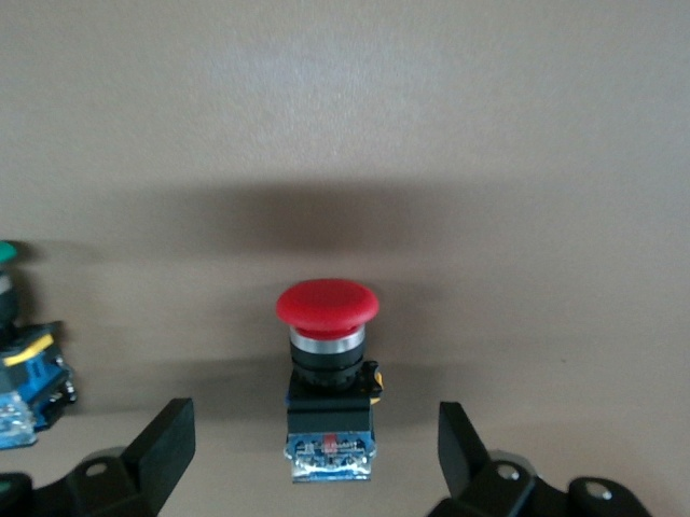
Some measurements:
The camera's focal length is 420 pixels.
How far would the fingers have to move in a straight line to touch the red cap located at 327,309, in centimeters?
about 4.3 centimeters
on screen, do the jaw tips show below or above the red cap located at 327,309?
below
